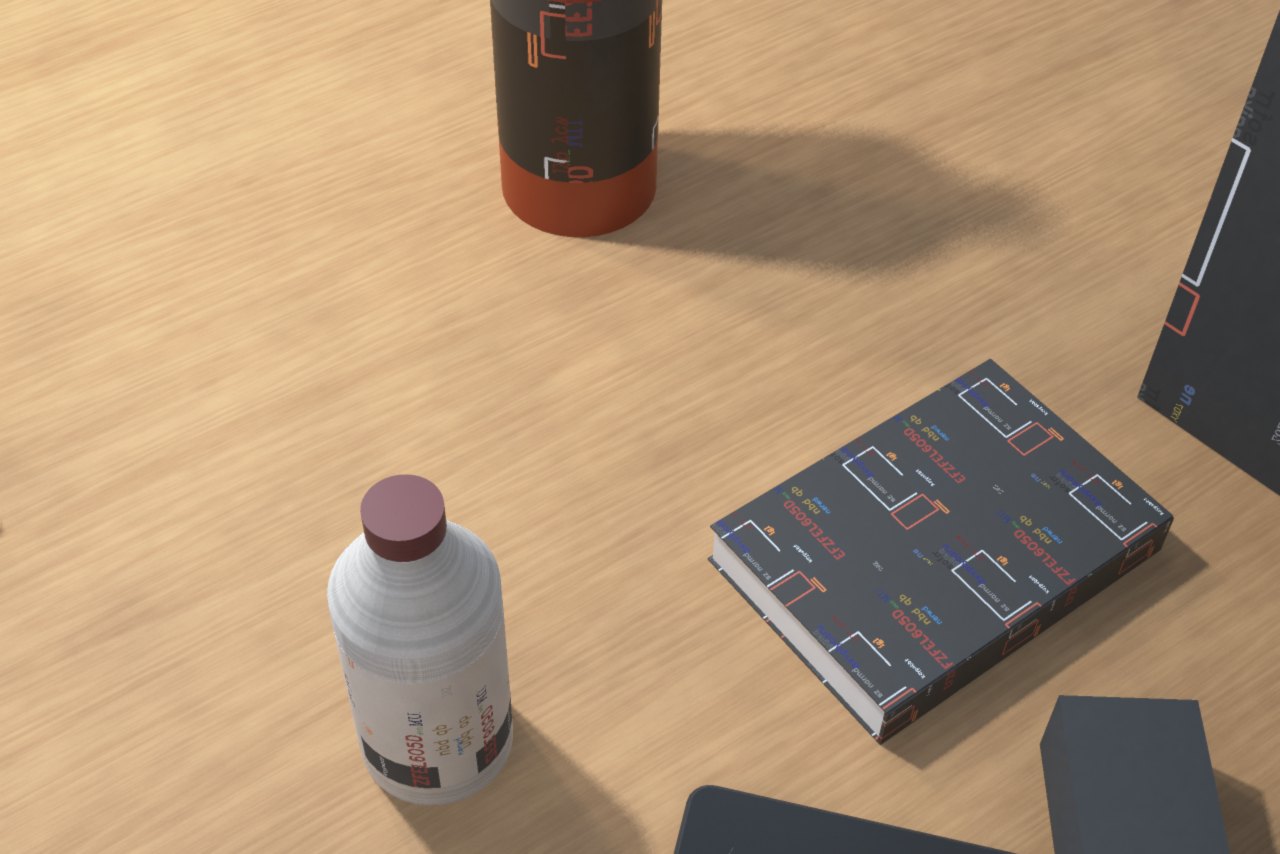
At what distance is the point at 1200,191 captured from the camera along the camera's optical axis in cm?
96.4

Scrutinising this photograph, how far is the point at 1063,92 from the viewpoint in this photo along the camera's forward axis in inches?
40.13

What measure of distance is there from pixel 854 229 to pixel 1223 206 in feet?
0.766

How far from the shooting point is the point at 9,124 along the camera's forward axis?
985 millimetres

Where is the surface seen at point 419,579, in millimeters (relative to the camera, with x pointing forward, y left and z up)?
(613, 80, -55)

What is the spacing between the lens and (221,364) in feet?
2.845

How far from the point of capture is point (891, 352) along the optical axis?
0.880 metres

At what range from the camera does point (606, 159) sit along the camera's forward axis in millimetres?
892

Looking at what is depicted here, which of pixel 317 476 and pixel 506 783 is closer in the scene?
pixel 506 783

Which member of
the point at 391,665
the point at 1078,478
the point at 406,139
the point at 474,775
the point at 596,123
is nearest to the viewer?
the point at 391,665

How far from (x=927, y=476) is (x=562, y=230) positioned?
25.9 cm

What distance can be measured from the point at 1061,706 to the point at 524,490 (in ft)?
0.896

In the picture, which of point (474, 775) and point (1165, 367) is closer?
point (474, 775)

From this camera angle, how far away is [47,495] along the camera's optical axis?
81.1 cm

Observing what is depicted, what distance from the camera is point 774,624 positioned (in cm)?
76.9

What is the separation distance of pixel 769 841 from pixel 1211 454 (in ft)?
1.034

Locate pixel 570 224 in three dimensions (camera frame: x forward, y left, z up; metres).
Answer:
(0.924, 0.038, 0.111)

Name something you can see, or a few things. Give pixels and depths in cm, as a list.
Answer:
- bottle [422, 646]: 62.1 cm
